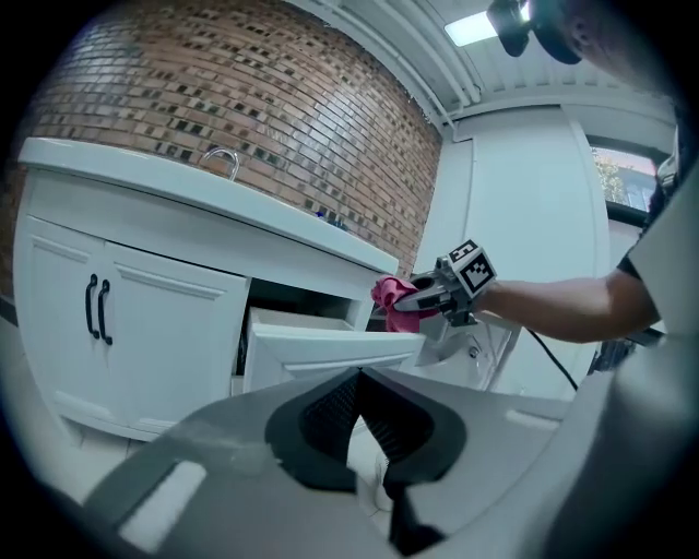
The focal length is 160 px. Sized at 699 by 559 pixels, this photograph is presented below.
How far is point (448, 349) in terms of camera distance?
737 millimetres

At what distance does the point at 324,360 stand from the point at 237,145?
2.922 feet

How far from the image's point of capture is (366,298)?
464 millimetres

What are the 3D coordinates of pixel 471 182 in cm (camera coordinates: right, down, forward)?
(98.9, -83.8, 108.6)

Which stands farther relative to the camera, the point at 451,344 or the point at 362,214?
the point at 362,214

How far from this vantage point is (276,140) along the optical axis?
23.14 inches

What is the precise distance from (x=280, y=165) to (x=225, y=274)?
0.66 metres

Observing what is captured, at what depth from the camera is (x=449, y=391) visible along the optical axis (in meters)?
0.06

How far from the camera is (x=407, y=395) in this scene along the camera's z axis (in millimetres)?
66

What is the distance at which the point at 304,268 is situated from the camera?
0.34 metres

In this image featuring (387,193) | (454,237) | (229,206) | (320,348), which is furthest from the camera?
(454,237)

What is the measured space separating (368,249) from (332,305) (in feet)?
0.78

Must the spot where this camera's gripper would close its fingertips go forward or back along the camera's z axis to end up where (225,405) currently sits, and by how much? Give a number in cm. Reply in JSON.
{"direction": "back", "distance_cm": 6.2}

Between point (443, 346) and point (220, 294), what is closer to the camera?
point (220, 294)

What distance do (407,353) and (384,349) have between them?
7.3 centimetres

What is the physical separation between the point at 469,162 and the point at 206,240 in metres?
1.88

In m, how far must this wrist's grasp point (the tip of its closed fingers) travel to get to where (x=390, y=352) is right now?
0.14

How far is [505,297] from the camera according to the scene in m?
0.23

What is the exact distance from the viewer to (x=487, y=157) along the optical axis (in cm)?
98.3

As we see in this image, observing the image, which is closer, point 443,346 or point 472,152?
point 443,346

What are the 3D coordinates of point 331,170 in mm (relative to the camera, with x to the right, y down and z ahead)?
(-118, -599, 782)

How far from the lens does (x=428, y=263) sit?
4.202ft

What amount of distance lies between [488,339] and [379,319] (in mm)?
647

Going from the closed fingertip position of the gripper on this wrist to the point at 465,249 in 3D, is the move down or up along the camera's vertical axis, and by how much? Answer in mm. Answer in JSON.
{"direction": "up", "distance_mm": 112}

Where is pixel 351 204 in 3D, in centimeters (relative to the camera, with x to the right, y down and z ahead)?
(-1.3, -44.9, 89.9)

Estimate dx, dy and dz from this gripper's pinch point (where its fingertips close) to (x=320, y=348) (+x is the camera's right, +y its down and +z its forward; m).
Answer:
(-0.041, 0.014, 0.048)

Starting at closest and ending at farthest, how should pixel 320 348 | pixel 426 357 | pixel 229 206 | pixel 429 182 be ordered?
pixel 320 348, pixel 229 206, pixel 426 357, pixel 429 182
